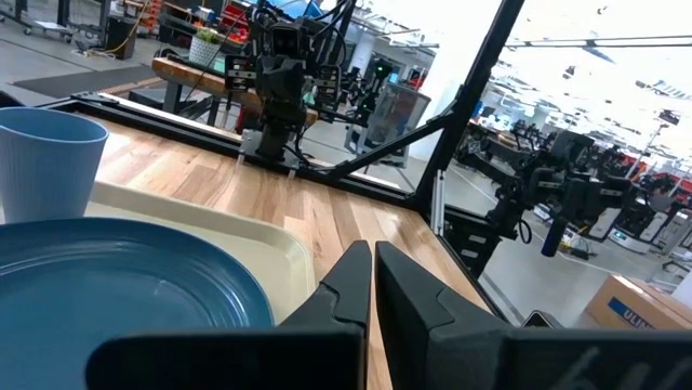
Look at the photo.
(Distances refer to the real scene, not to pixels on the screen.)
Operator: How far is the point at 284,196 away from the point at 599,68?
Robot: About 17.0 feet.
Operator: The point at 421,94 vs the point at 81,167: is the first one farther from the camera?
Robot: Yes.
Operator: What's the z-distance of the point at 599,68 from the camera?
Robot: About 14.2 feet.
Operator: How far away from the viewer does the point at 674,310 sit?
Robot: About 8.0 feet.
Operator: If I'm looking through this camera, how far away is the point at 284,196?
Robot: About 2.1 feet.
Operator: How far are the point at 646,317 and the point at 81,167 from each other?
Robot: About 10.9 feet.
